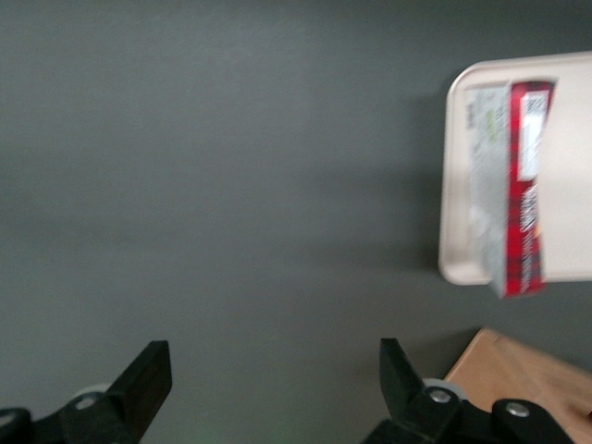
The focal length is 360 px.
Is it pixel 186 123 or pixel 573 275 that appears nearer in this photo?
pixel 186 123

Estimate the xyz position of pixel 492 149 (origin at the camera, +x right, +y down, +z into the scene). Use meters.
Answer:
(0.195, -0.078, 0.359)

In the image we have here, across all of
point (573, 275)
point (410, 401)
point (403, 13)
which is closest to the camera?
point (410, 401)

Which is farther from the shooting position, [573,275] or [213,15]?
[573,275]

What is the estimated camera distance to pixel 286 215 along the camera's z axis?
471mm

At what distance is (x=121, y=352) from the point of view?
566 mm

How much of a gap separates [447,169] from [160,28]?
37.5 cm

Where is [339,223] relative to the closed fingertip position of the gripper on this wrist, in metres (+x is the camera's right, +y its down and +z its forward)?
(0.065, -0.057, 0.306)

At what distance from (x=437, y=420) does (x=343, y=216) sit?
14.96 inches

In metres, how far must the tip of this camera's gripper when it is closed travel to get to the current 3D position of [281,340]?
0.392

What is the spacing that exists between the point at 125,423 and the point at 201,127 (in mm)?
382

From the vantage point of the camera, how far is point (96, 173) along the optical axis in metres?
0.469

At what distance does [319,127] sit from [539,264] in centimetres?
27.7

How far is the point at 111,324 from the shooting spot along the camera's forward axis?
21.61 inches

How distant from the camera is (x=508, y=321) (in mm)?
501

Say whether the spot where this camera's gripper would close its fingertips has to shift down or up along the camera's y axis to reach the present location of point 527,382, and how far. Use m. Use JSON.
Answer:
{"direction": "down", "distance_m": 0.129}

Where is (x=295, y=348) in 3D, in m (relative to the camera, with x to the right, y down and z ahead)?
(-0.005, 0.183, 0.540)

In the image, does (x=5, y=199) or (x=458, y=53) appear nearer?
(x=458, y=53)

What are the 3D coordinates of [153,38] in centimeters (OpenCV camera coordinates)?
(-16.8, -21.7, 41.0)

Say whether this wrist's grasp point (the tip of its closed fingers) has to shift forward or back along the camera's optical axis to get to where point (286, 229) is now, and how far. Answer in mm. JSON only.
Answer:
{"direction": "forward", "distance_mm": 314}

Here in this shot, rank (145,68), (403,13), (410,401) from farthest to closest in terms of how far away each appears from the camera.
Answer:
(145,68) → (403,13) → (410,401)

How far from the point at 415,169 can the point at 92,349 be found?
21.94 inches

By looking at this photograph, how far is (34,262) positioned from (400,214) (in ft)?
1.721

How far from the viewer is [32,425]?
100 mm

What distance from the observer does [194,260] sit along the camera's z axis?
0.502 metres

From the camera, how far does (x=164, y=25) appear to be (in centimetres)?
40.5

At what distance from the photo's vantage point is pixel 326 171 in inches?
17.64
